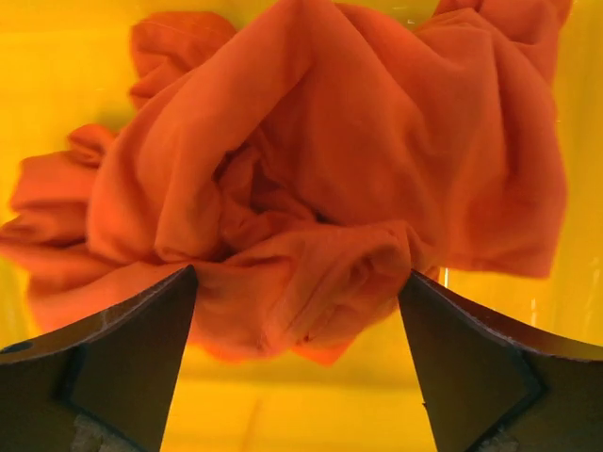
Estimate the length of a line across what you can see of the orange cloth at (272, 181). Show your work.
Physical span ≈ 24.7 cm
Opposite edges: (20, 181), (563, 181)
Apparent span = 563 - 20 = 543 px
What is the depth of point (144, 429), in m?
0.10
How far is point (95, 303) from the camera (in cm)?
16.5
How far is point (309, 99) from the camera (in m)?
0.14
